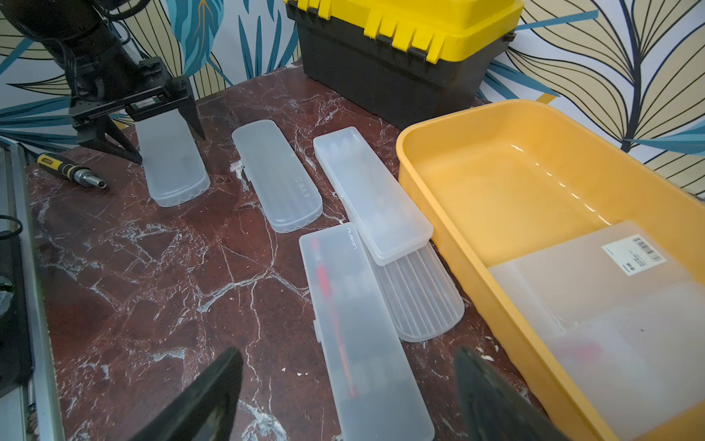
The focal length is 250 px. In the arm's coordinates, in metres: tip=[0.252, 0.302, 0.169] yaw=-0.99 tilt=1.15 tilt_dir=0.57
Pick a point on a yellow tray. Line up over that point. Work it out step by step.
Yellow tray: pixel (515, 181)
Going straight down, the gripper lands at: (343, 399)
Offset right in the picture: about 0.243 m
Offset up in the picture: about 0.243 m
Picture right, in the arm's axes = (cos(yaw), sin(yaw)) = (cos(-0.99), sin(-0.99)) = (0.549, -0.836)
Picture up, in the arm's axes = (-sin(yaw), cos(yaw)) = (0.836, 0.549)
Move = offset right * picture right + offset up * picture up = 0.243 * (0.549, -0.836) + 0.243 * (0.836, 0.549) = (0.337, -0.070) m
Target = tip + move = (0.252, 0.302) + (0.337, -0.070) = (0.589, 0.232) m
Distance to move = sqrt(0.337^2 + (-0.070)^2) = 0.344 m
Lined up before moving (within 0.02 m)? 0.344 >= 0.02, so no
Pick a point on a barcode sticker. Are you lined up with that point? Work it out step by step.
Barcode sticker: pixel (630, 251)
Going straight down, the gripper lands at: (343, 399)
Offset right in the picture: about 0.302 m
Offset up in the picture: about 0.121 m
Picture right, in the arm's axes = (cos(yaw), sin(yaw)) = (cos(-0.99), sin(-0.99)) = (0.549, -0.836)
Picture up, in the arm's axes = (-sin(yaw), cos(yaw)) = (0.836, 0.549)
Move = offset right * picture right + offset up * picture up = 0.302 * (0.549, -0.836) + 0.121 * (0.836, 0.549) = (0.267, -0.186) m
Target = tip + move = (0.252, 0.302) + (0.267, -0.186) = (0.519, 0.116) m
Distance to move = sqrt(0.267^2 + (-0.186)^2) = 0.325 m
Lined up (within 0.02 m)? 0.325 >= 0.02, so no
